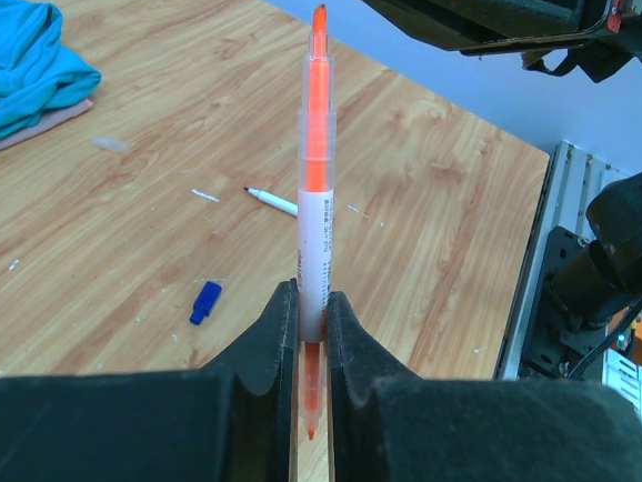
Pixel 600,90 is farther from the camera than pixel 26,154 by 21.4 centimeters.
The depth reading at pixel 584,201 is 56.0 centimeters.
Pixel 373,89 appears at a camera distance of 58.5 centimeters.
